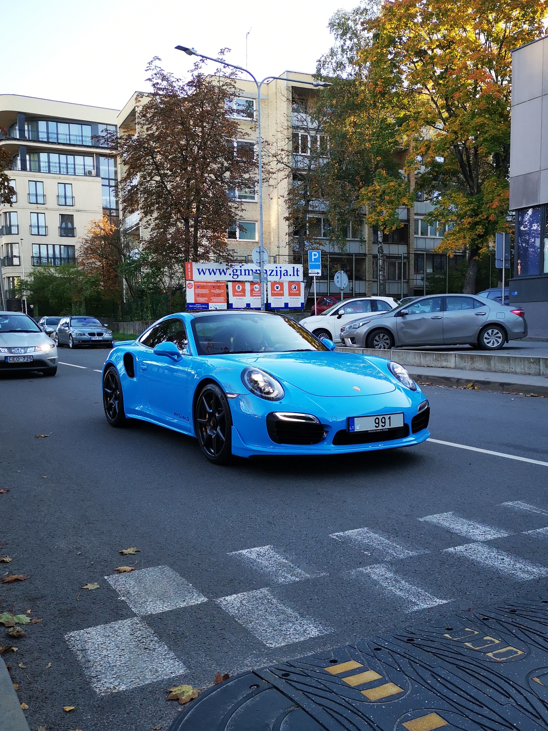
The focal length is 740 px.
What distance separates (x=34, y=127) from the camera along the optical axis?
75.3 metres

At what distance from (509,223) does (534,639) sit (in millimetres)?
33888

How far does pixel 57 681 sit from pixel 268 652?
0.85 m

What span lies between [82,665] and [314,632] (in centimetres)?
99

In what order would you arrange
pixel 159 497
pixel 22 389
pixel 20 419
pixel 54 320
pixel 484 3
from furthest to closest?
pixel 54 320 > pixel 484 3 > pixel 22 389 > pixel 20 419 > pixel 159 497

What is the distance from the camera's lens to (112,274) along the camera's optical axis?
54.3 metres

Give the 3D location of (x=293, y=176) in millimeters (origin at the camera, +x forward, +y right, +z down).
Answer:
(46298, 1218, -11816)

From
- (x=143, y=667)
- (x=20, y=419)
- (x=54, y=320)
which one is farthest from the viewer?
(x=54, y=320)

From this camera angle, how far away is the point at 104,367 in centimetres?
899

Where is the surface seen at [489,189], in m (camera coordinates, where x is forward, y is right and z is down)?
(33.00, 9.59, -7.83)

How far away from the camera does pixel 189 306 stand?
1166 inches

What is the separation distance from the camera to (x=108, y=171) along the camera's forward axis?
79.9 meters

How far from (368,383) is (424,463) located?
0.93 metres

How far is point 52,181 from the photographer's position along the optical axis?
246 feet

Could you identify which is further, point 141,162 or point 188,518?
point 141,162

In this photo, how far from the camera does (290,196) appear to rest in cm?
4604

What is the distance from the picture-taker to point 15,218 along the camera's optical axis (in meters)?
73.0

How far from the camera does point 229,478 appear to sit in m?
6.13

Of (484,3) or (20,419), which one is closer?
(20,419)

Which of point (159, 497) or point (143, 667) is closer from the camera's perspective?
point (143, 667)

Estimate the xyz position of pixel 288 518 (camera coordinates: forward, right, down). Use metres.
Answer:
(4.96, 0.10, 1.04)

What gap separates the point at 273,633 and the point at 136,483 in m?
3.12

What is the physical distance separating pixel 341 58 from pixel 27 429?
3789 cm
